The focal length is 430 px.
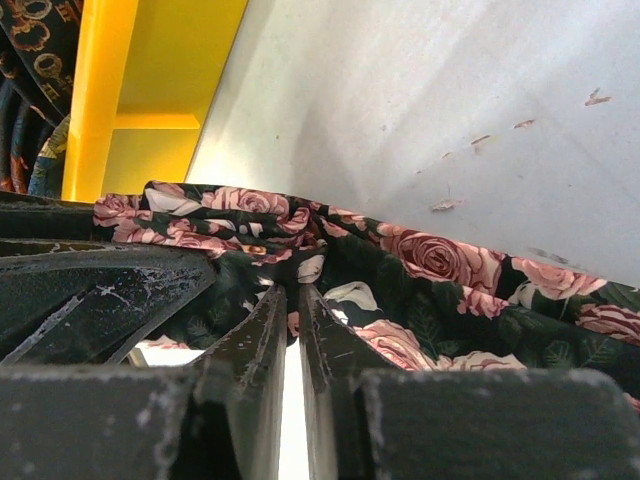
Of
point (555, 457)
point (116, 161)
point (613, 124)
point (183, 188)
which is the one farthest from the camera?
point (116, 161)

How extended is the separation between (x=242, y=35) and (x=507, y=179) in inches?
4.64

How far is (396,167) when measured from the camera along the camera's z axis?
5.34 inches

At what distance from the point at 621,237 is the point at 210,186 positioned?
0.356 ft

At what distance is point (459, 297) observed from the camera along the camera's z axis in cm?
11.9

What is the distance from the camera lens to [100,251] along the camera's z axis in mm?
109

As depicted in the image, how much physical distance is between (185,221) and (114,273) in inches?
1.05

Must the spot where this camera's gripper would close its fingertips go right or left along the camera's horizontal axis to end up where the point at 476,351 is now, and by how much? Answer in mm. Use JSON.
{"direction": "right", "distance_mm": 52}

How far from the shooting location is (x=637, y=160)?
9.6cm

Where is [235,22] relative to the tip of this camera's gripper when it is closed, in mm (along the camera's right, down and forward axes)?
(-23, -103, 16)

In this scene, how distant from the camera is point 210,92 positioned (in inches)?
7.17

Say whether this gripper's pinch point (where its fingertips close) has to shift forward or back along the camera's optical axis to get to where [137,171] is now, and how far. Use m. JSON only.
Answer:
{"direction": "forward", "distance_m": 0.036}

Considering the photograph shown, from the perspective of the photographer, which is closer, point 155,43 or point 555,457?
point 555,457

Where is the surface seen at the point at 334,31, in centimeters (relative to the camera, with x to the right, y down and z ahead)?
(0.5, -6.8, 14.1)

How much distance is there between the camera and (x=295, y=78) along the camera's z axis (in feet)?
0.513

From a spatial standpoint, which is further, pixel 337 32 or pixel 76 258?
pixel 337 32

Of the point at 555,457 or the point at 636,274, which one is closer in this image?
the point at 555,457

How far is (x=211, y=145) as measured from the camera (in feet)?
0.652

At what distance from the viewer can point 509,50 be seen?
10.8cm

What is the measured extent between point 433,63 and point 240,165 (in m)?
0.095

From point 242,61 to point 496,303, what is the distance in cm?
13.2

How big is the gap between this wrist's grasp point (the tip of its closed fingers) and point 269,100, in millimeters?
76

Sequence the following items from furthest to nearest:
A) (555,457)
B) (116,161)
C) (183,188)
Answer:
(116,161) → (183,188) → (555,457)

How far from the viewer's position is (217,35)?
163 millimetres

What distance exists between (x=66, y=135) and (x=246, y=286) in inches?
3.52

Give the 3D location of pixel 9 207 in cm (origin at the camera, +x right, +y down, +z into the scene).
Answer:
(-8.5, -0.9, 11.1)

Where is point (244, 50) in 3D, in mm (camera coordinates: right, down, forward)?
(-31, -77, 172)
